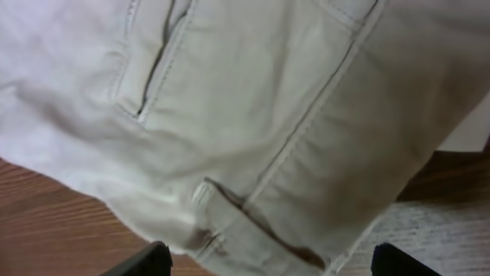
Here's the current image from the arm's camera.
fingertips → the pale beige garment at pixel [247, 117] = 4.8 cm
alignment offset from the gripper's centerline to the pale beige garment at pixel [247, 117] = left by 0.8 cm, up by 4.3 cm
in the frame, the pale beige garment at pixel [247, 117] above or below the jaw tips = above
